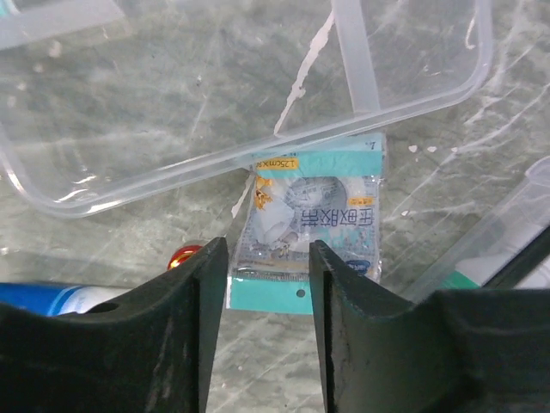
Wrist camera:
| closer to viewer the teal sachet near (309, 219) vs point (219, 392) | The teal sachet near (309, 219). |
| d(point (341, 107), the teal sachet near (309, 219)) | 5.7 cm. |
| spatial distance point (489, 89) to point (499, 153) | 3.6 cm. |
| range point (219, 392) to point (224, 179) | 12.8 cm. |
| straight-line distance point (327, 65) to point (174, 109) | 7.5 cm. |
| point (341, 107) camera depth | 16.6 cm. |
| point (174, 109) depth from viewpoint | 15.5 cm. |
| viewer distance to point (327, 65) | 16.0 cm. |
